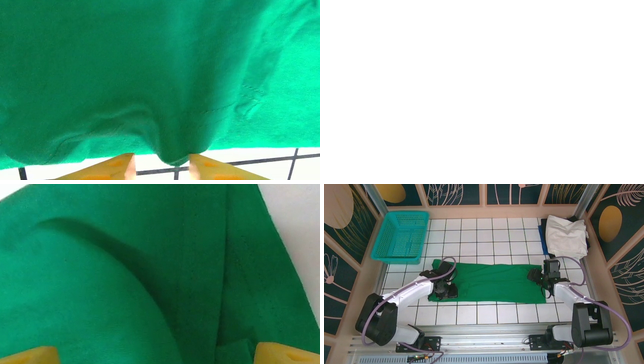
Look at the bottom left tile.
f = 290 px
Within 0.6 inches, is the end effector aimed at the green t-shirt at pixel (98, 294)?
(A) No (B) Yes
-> A
